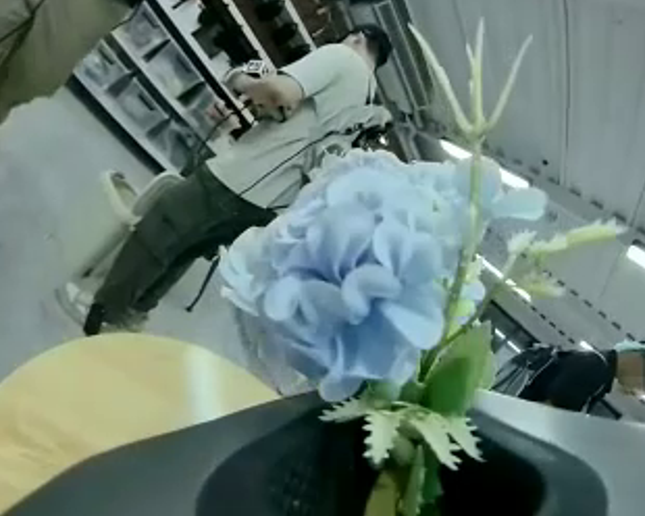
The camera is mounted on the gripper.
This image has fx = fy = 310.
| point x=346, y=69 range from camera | 95.5 centimetres |
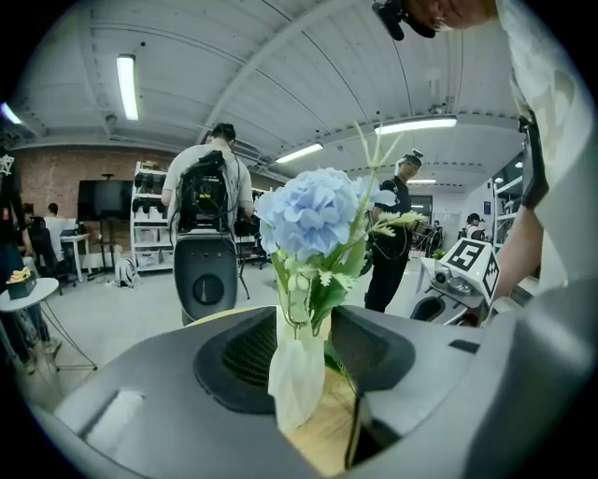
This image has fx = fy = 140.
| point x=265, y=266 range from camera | 316.2 centimetres |
